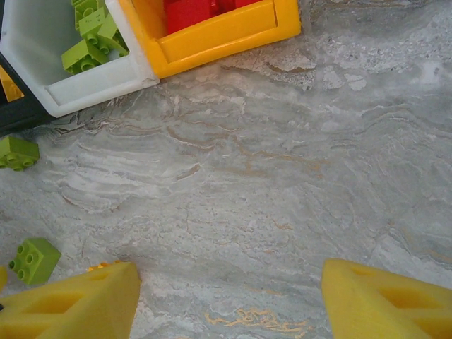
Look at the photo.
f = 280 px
Prompt: What gripper opening do I need for the green brick located at [33, 264]?
Response: 0.039 m, roughly.

Prompt: Which object lies further away from the lens, the white bin located at [38, 27] or the orange bin located at [263, 22]?
Response: The white bin, I'd say.

